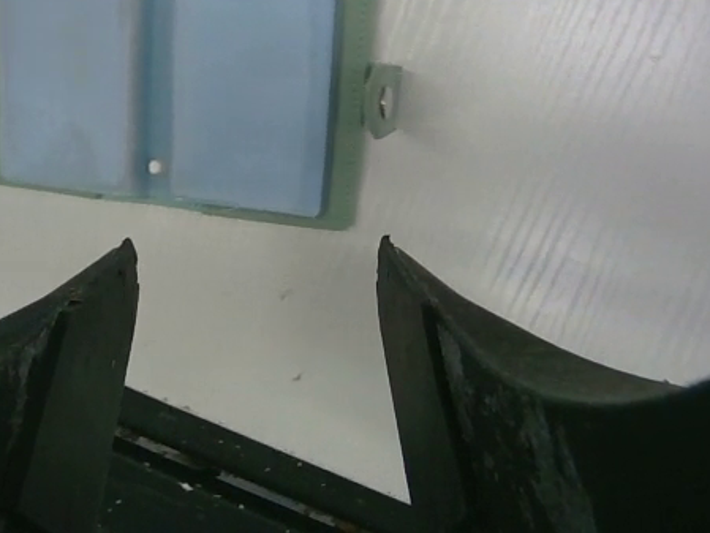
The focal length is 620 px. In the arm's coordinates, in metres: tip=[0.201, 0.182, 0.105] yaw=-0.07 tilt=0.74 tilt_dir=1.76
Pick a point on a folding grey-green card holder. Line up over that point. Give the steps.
Folding grey-green card holder: pixel (193, 71)
Spot straight below the gripper: (314, 199)
Error right in the image ~ -0.045 m
Error up in the image ~ 0.047 m
Image right, in the arm's axes = (cos(yaw), sin(yaw)) = (cos(-0.07), sin(-0.07)) = (0.998, -0.070)
Image up, in the arm's axes = (-sin(yaw), cos(yaw)) = (0.070, 0.998)
Move = error right * image right + error up * image up = -0.045 * (0.998, -0.070) + 0.047 * (0.070, 0.998) = (-0.042, 0.050) m
Target = tip + move = (0.201, 0.182) + (-0.042, 0.050) = (0.159, 0.232) m
Distance to move = sqrt((-0.042)**2 + 0.050**2) = 0.065 m
Lined up before the move (within 0.02 m)? 0.065 >= 0.02, so no
